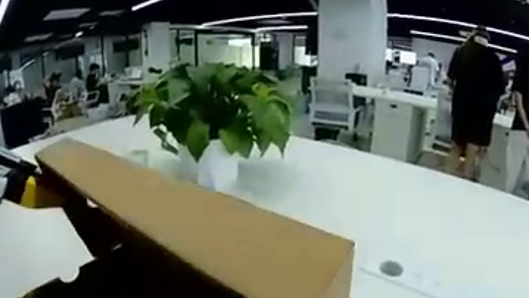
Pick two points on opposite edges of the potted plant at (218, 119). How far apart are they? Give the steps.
Physical size ≈ 22.9 cm
Edges: (182, 64), (242, 155)
Size in the image = √((242 − 182)² + (155 − 64)²) = 109 px
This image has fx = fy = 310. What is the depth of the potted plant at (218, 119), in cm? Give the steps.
Depth = focal length × physical size ÷ size in the image = 310 × 22.9 ÷ 109 = 65.1 cm
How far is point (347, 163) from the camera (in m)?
0.925
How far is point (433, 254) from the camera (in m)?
0.477
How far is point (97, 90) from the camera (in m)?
5.242
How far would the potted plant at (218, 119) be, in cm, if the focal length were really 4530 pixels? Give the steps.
Depth = focal length × physical size ÷ size in the image = 4530 × 22.9 ÷ 109 = 951.7 cm
